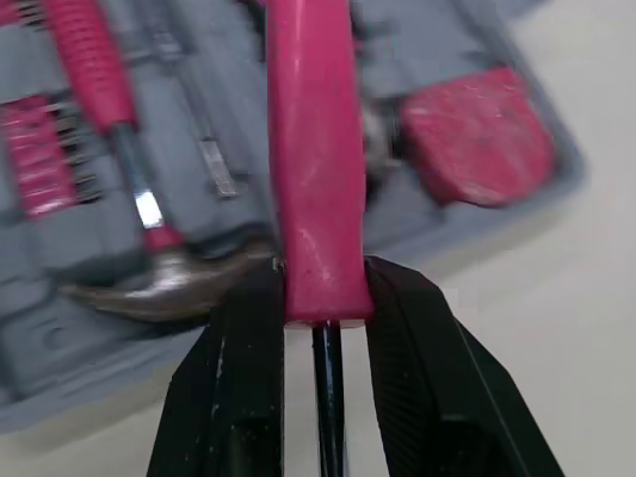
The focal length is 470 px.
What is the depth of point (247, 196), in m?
0.171
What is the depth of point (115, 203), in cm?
16.1
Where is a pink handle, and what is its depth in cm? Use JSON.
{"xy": [314, 105], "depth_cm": 9.9}
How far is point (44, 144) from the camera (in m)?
0.163
